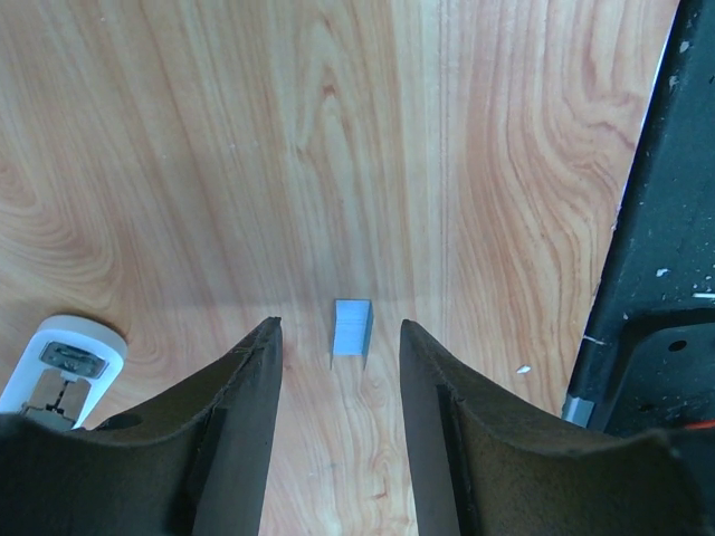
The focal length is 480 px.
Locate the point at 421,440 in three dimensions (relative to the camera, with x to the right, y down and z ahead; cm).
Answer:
(1.4, 3.8, 10.6)

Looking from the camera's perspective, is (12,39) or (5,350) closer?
(12,39)

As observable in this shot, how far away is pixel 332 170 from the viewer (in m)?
0.130

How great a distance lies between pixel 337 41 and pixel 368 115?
0.062 ft

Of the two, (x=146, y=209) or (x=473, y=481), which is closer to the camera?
(x=473, y=481)

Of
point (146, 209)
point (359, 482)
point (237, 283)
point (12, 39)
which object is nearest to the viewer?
point (12, 39)

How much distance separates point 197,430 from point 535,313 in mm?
137

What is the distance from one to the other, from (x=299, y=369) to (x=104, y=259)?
0.080 metres

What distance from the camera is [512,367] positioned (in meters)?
0.194

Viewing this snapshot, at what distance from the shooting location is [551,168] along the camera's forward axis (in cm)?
13.5

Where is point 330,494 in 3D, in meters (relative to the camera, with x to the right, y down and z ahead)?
(-0.015, 0.121, 0.257)

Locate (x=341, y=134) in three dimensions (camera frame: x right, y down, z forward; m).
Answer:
(-0.004, -0.034, 0.124)

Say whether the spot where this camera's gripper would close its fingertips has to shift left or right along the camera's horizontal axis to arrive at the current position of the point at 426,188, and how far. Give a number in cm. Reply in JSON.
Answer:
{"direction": "right", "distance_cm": 2.4}

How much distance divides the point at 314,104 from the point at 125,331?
104mm

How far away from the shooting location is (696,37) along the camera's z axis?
0.370 ft

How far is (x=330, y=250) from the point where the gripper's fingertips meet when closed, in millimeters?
24

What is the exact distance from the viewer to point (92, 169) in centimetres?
12.5

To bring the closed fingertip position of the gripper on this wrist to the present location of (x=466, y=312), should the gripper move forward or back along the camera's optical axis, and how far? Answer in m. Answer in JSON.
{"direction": "forward", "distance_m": 0.021}

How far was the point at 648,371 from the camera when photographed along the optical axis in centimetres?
19.0

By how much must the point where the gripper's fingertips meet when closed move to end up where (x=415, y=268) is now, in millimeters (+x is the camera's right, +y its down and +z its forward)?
(24, -19, 6)

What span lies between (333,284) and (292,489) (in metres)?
0.148

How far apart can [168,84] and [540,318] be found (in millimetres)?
141

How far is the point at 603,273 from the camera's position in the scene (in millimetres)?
165

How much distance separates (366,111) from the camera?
12.0cm

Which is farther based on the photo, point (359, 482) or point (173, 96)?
point (359, 482)

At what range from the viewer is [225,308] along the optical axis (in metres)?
0.161

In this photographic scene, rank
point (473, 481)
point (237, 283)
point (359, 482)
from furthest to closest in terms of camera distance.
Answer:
point (359, 482)
point (237, 283)
point (473, 481)
